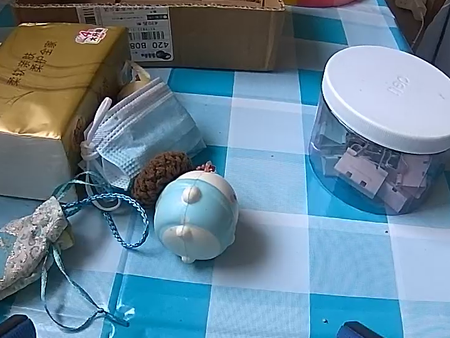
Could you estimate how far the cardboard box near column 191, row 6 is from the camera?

13 inches

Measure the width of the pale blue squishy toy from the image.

2 inches

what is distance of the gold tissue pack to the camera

10 inches

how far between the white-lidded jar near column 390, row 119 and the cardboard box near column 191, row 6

7 inches

